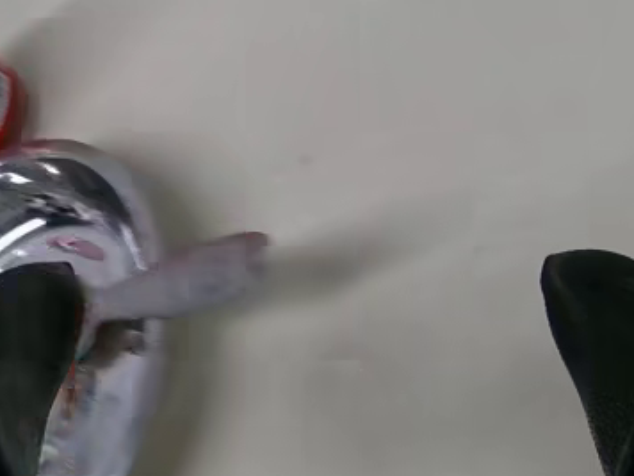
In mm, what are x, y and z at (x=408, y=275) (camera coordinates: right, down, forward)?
(21, 9, 170)

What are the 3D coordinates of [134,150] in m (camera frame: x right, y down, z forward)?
(-0.062, -0.029, 0.232)

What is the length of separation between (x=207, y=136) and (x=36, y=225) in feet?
0.215

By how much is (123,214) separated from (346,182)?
60 mm

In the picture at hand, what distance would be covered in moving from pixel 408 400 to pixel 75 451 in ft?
0.295

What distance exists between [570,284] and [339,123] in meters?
0.111

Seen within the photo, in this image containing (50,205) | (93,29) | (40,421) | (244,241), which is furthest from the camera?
(93,29)

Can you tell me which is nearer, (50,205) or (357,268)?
(357,268)

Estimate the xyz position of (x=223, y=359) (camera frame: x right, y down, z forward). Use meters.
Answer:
(-0.025, 0.031, 0.182)

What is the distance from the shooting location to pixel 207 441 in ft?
0.570

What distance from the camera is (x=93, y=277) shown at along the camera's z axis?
0.665ft

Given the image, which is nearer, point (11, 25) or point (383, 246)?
point (383, 246)

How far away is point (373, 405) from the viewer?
16.0 centimetres

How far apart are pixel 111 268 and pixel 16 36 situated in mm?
154

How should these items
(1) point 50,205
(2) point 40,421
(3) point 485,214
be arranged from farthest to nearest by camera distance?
(1) point 50,205
(3) point 485,214
(2) point 40,421

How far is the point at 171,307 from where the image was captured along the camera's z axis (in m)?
0.149

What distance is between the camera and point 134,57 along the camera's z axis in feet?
0.823

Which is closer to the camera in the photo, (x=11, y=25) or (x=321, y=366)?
(x=321, y=366)

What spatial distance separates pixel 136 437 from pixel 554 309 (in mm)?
100

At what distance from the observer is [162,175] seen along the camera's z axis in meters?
0.221

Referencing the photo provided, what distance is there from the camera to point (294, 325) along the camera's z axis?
17.7 centimetres

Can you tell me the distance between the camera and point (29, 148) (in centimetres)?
21.8

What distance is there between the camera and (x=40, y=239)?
225 millimetres
